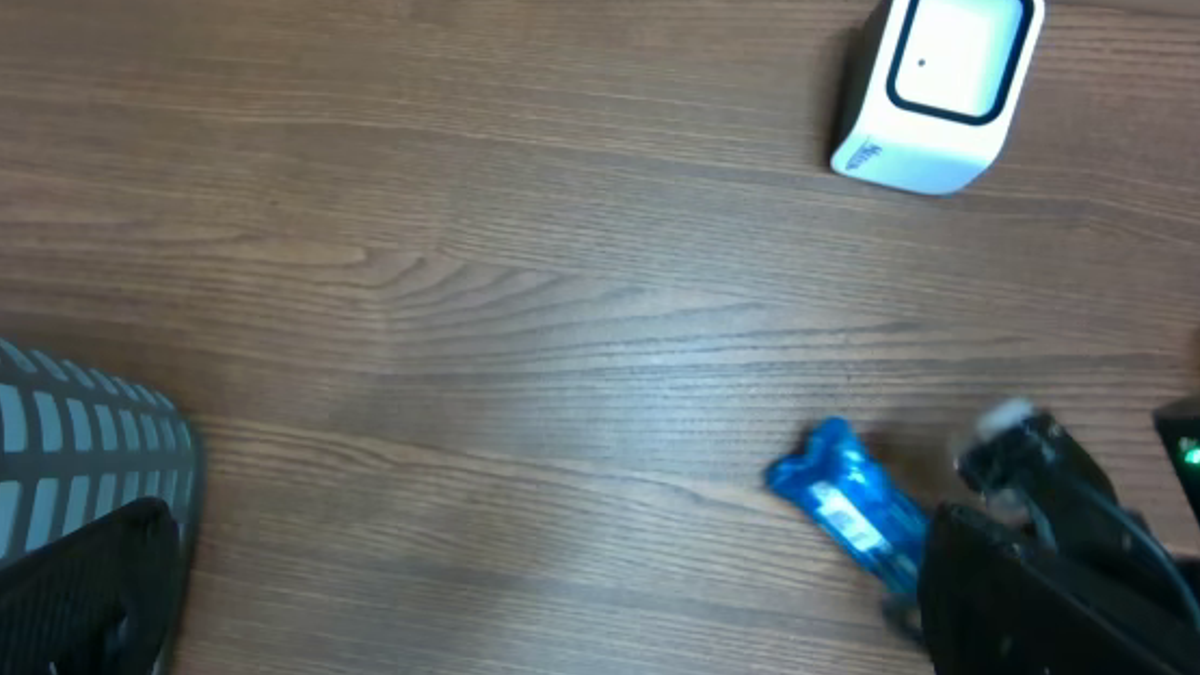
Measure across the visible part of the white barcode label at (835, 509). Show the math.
Real span ≈ 5.1 cm
Endpoints: (811, 486), (874, 548)
Span in pixels = sqrt((874 - 811)^2 + (548 - 486)^2) = 88 px
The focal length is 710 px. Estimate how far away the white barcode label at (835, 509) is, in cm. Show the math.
Distance = focal length * real span / span in pixels = 710 * 5.1 / 88 = 41.1 cm
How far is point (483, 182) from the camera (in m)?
0.483
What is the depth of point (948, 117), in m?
0.424
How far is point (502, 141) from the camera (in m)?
0.489
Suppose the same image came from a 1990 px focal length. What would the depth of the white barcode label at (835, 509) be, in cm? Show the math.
Distance = focal length * real span / span in pixels = 1990 * 5.1 / 88 = 115.3 cm
